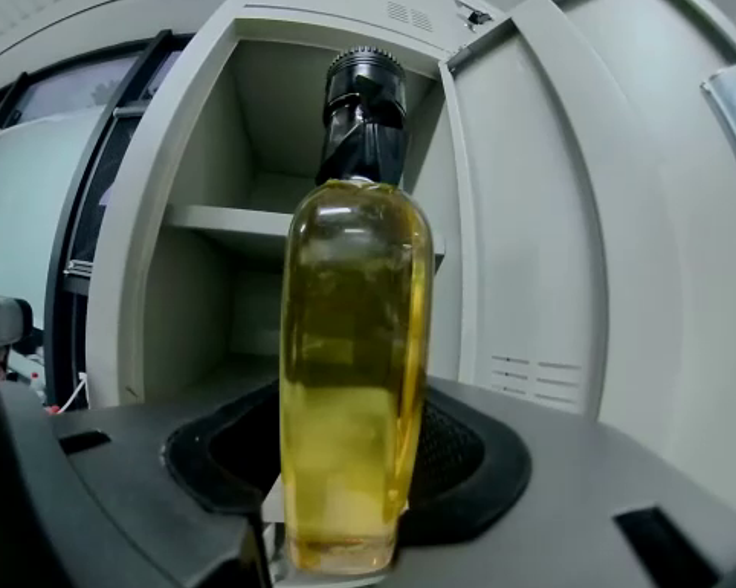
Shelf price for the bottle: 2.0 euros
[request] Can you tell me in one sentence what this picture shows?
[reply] A clear bottle of yellowish liquid with a black top stands upright in front of an open, pale grey metal cabinet with a shelf inside.
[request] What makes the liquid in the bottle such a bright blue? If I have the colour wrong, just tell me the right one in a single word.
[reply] Yellow
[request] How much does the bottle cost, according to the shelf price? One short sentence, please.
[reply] The bottle costs 2.0 euros.
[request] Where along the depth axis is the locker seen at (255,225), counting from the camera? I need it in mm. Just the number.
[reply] 179
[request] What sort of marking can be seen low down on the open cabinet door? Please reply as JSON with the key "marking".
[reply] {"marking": "rows of horizontal slots"}
